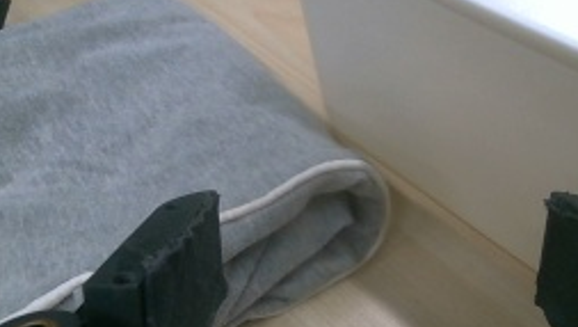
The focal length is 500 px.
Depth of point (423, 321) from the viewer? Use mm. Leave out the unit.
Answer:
154
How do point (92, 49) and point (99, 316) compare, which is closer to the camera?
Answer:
point (99, 316)
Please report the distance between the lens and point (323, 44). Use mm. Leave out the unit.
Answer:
175
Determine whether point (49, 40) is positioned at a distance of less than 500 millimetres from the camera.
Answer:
yes
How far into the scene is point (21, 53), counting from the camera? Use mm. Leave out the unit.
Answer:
223
